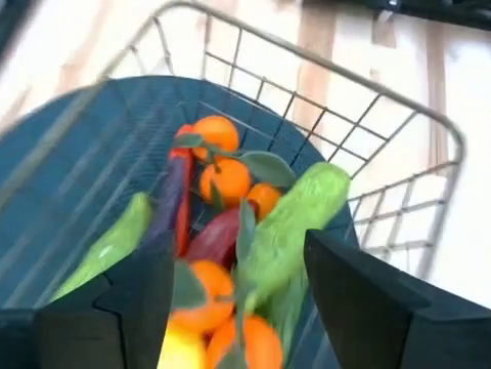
<question>Report fingertip-to-purple eggplant at (173, 195) range.</question>
<answer>I'd put it at 5.9 inches.</answer>
